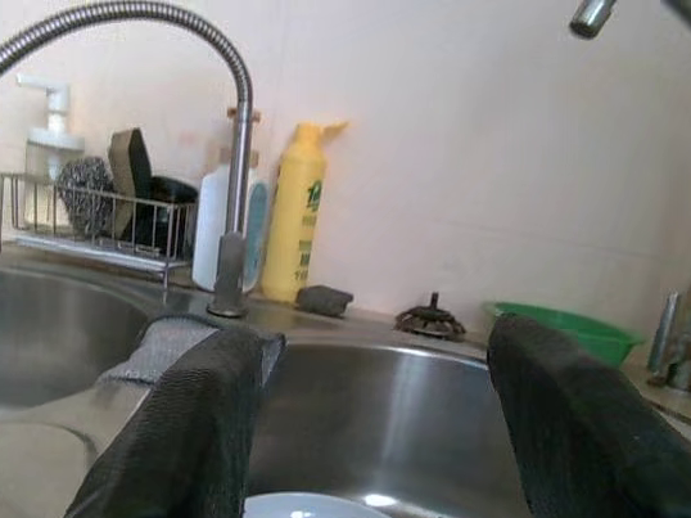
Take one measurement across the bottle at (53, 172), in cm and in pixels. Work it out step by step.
Actual size: about 15.8 cm
Opposite edges: (48, 79), (57, 228)
Size in pixels = sqrt((57 - 48)^2 + (228 - 79)^2) = 149 px
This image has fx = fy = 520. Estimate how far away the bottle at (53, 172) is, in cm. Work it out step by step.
Depth = focal length * actual size / size in pixels = 520 * 15.8 / 149 = 55.1 cm
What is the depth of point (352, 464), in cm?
49.3
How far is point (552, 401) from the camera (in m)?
0.074
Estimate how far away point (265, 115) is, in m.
0.570
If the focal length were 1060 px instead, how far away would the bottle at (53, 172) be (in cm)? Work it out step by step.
Depth = focal length * actual size / size in pixels = 1060 * 15.8 / 149 = 112.4 cm
